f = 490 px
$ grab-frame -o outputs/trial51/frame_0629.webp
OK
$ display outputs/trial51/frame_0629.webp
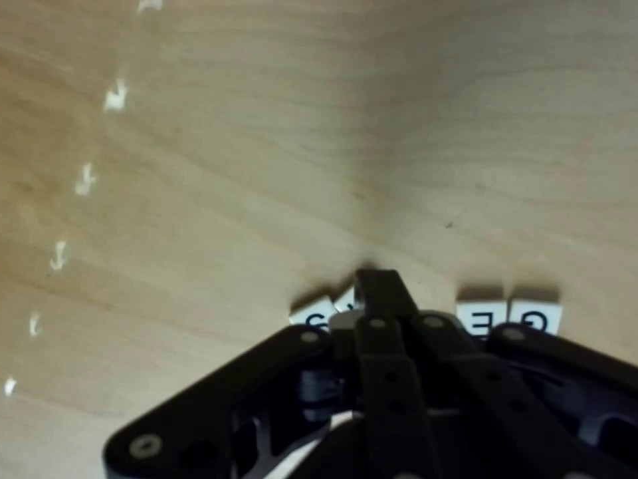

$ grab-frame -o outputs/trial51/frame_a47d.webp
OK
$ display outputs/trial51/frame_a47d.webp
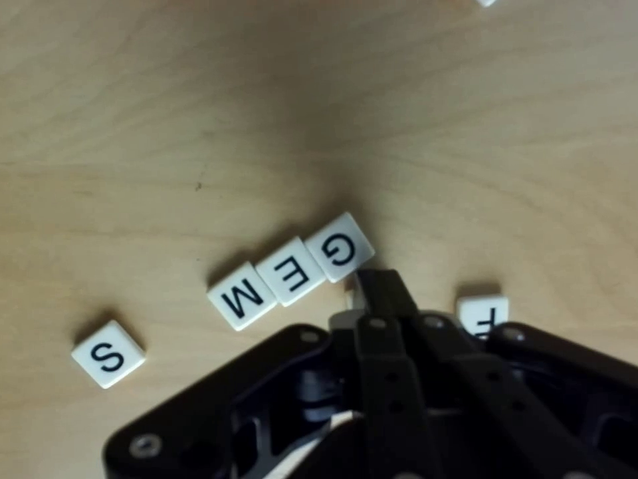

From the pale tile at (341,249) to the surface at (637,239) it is 114mm.
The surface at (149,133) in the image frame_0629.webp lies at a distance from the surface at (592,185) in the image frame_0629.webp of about 163mm.
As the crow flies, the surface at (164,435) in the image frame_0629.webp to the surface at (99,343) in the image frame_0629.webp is 137mm.
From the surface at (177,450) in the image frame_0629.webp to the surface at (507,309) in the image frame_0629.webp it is 149mm.
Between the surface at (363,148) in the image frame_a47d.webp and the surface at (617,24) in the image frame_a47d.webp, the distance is 94mm.
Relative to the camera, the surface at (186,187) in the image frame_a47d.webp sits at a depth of 160mm.
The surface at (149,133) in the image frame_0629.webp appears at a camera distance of 180mm.
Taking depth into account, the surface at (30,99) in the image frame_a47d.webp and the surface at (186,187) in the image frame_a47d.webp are 54mm apart.
